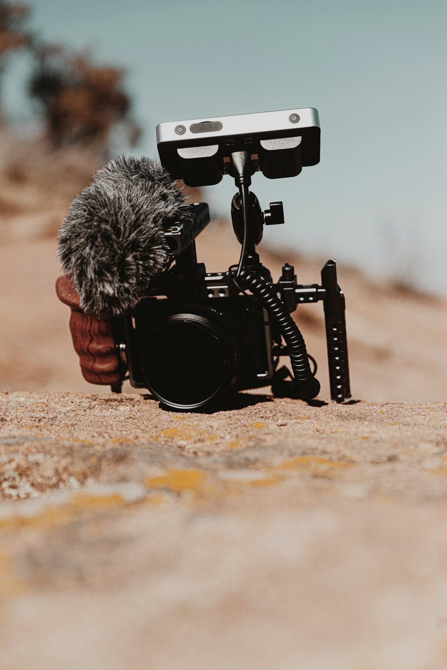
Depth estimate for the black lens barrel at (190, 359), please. About 78.5 centimetres from the camera.
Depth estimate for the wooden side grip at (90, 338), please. About 83.5 centimetres from the camera.
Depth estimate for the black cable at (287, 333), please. About 79.0 centimetres from the camera.
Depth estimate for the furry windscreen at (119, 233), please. About 74.0 centimetres from the camera.
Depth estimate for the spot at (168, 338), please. About 78.3 centimetres from the camera.
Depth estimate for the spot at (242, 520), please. About 51.5 centimetres from the camera.
